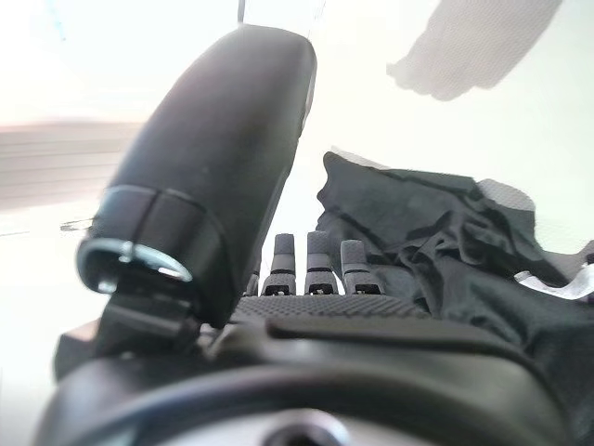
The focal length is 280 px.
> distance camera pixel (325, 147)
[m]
0.59 m
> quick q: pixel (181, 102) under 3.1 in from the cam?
Yes
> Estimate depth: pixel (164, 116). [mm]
56 mm
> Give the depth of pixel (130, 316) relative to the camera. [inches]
2 in
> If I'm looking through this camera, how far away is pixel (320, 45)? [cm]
59 cm
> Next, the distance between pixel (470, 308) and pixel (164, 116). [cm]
32 cm
